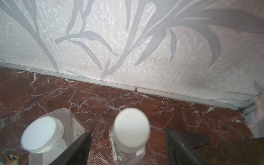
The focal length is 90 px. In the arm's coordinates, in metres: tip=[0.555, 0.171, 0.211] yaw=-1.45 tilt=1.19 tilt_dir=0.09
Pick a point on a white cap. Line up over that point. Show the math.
White cap: at (40, 132)
Going straight down, the gripper lands at: (129, 136)
Offset right in the picture ≈ -0.115 m
Offset up in the picture ≈ 0.009 m
Picture right, in the arm's axes = (cos(yaw), sin(yaw)) = (cos(-1.45), sin(-1.45)) = (0.121, -0.993)
Picture up, in the arm's axes = (-sin(yaw), cos(yaw)) = (0.993, 0.121)
Move = offset right × picture right + offset up × picture up = -0.115 × (0.121, -0.993) + 0.009 × (0.993, 0.121) = (-0.005, 0.115) m
New position = tip + move = (0.555, 0.171) + (-0.005, 0.115) = (0.550, 0.286) m
Distance to move = √((-0.005)² + 0.115²) = 0.115 m
Lined up to begin with (within 0.02 m)? 0.115 ≥ 0.02, so no
